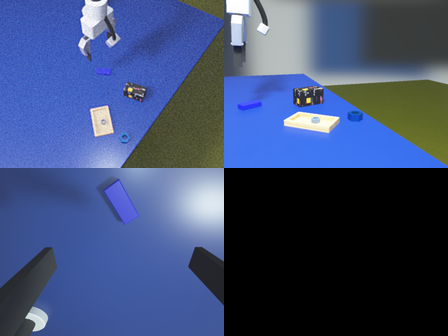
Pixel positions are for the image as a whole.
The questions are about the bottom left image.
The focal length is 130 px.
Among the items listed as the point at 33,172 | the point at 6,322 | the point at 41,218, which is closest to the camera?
the point at 6,322

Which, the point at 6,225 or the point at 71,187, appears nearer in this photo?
the point at 71,187

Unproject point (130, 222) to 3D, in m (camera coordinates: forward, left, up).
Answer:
(0.208, -0.031, 0.049)

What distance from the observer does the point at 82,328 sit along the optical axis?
1.256ft

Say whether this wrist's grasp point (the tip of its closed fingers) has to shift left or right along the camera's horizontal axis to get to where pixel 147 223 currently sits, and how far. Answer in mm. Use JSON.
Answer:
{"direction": "right", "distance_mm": 50}

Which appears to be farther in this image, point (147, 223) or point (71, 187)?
point (147, 223)

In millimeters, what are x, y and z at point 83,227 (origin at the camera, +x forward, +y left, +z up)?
(213, 48, 41)

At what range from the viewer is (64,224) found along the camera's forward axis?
21.0cm

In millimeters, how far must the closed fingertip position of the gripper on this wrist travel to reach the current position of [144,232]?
133

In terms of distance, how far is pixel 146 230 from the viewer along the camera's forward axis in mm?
216

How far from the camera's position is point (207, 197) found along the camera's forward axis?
7.40 inches

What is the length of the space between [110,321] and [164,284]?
192mm

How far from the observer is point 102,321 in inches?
14.24

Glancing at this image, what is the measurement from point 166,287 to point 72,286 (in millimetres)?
215

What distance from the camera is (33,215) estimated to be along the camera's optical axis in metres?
0.20

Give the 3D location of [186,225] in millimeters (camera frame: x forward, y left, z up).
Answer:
(211, -125, 43)

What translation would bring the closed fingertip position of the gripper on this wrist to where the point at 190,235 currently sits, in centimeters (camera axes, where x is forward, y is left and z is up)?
(12.2, -12.8, 3.3)

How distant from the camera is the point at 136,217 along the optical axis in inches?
7.45

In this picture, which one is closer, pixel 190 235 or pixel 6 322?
pixel 6 322

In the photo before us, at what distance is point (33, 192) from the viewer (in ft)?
0.61

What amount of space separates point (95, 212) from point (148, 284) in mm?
192

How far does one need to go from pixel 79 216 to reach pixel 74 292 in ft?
0.59

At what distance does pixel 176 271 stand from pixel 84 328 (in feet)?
1.02

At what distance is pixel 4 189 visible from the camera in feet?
0.60

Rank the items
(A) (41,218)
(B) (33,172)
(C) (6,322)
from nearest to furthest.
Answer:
(C) (6,322) < (B) (33,172) < (A) (41,218)

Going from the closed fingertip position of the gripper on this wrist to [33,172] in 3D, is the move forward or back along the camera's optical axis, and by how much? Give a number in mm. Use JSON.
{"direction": "forward", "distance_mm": 73}

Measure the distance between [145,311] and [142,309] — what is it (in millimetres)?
12
